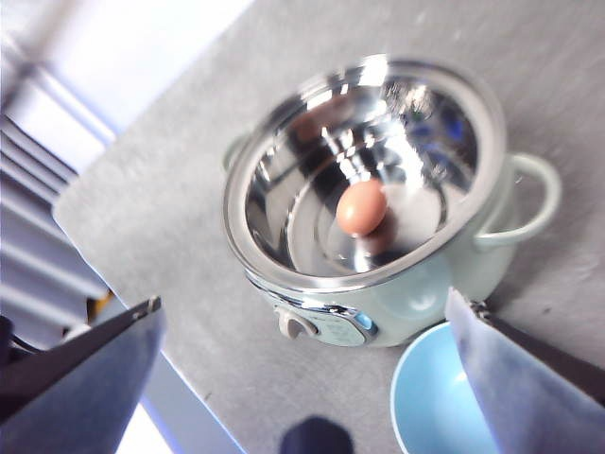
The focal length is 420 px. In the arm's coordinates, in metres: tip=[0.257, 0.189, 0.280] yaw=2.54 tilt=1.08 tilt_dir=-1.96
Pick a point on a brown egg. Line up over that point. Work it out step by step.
Brown egg: pixel (361, 207)
Where the gripper would land: below the image
Error right in the image ≈ -0.017 m
Error up in the image ≈ 0.184 m
Image right, in the arm's axes = (cos(yaw), sin(yaw)) = (cos(2.54), sin(2.54)) = (-0.824, 0.566)
Image up, in the arm's axes = (-sin(yaw), cos(yaw)) = (-0.566, -0.824)
Move = error right × image right + error up × image up = -0.017 × (-0.824, 0.566) + 0.184 × (-0.566, -0.824) = (-0.090, -0.161) m
Goal = tip + move = (0.257, 0.189) + (-0.090, -0.161) = (0.167, 0.028) m
Length of the move = √((-0.090)² + (-0.161)²) = 0.184 m
Lined up before the move (within 0.02 m)? 0.184 ≥ 0.02, so no
